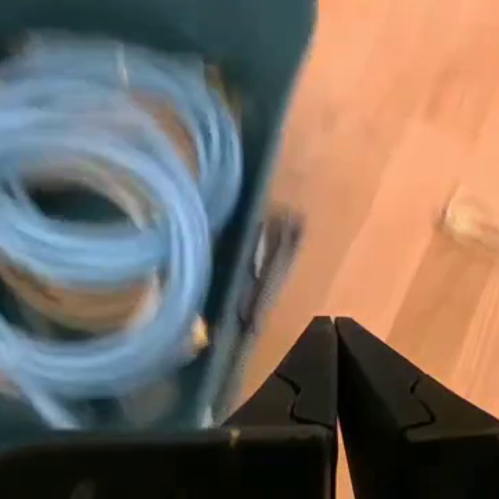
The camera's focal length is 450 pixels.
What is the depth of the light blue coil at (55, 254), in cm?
25.5
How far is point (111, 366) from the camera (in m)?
0.230
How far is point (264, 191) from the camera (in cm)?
29.5
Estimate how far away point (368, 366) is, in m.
0.079
